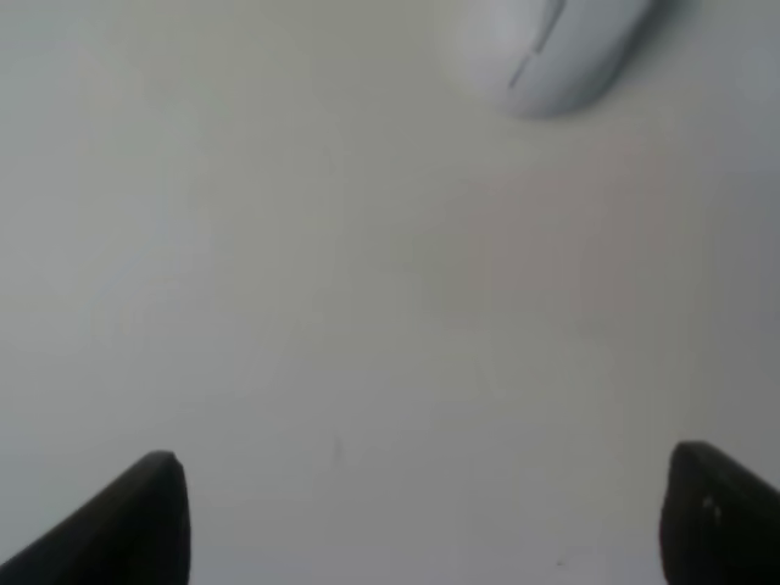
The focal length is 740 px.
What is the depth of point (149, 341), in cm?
30.9
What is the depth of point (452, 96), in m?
0.282
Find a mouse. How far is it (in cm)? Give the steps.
Pixel: (540, 57)
Endpoints: (446, 59), (624, 59)
Size in pixels = 624 − 446 = 178 px
True size ≈ 6.4 cm
Distance = focal length × true size ÷ size in pixels = 740 × 6.4 ÷ 178 = 26.6 cm
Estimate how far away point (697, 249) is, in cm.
28.1
